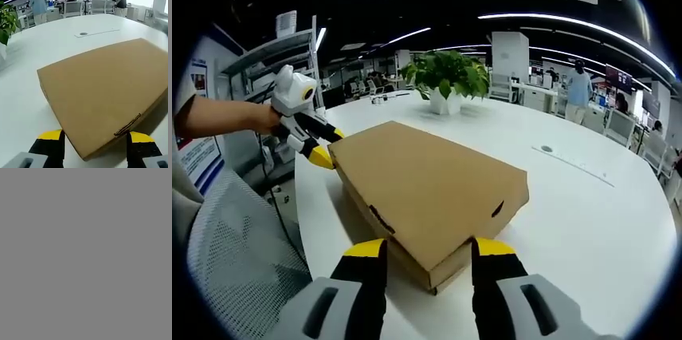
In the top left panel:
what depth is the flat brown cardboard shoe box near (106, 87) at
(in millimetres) 133 mm
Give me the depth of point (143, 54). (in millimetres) 186 mm
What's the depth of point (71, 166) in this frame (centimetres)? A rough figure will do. 14 cm
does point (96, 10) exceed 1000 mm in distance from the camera Yes
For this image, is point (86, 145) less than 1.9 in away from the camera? No
